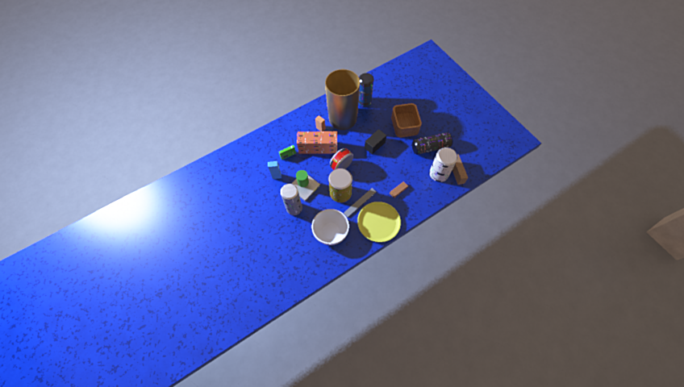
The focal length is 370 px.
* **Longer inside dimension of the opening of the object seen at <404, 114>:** 9.5 centimeters
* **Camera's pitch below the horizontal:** 64°
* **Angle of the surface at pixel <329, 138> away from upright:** 90°
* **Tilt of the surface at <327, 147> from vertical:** 1°
